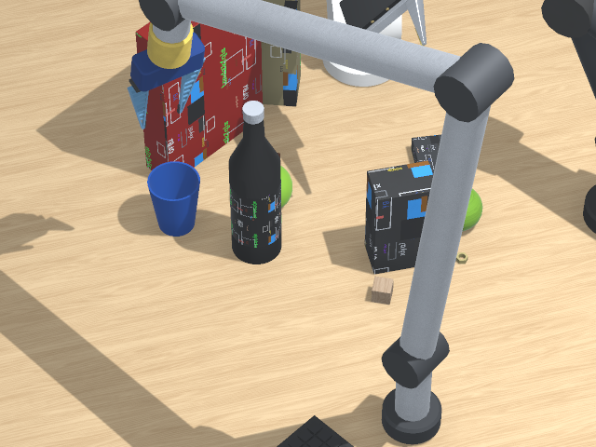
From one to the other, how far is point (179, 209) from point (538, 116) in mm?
623

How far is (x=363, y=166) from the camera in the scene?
11.061ft

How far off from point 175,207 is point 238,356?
252mm

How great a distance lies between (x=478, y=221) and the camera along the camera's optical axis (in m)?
3.26

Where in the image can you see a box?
[396, 214]

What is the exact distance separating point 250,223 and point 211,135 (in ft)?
0.79

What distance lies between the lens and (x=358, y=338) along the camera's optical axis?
3150 millimetres

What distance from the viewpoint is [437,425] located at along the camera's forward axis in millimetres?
3019

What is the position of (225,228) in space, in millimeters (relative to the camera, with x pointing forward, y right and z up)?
(3288, -110, -8)

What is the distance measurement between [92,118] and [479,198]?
0.64 m

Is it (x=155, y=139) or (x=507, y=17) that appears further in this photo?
(x=507, y=17)

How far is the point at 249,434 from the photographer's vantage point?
303.9 centimetres

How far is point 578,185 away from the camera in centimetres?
334.4

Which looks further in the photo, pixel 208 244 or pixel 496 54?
pixel 208 244

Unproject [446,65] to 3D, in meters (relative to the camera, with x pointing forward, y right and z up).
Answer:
(2.477, 0.171, 0.182)

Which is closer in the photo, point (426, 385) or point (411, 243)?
point (426, 385)

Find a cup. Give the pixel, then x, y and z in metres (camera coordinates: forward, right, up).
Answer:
[174,196], at (3.293, -0.189, 0.041)

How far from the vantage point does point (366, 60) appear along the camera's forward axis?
2546 mm

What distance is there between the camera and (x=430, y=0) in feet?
11.86
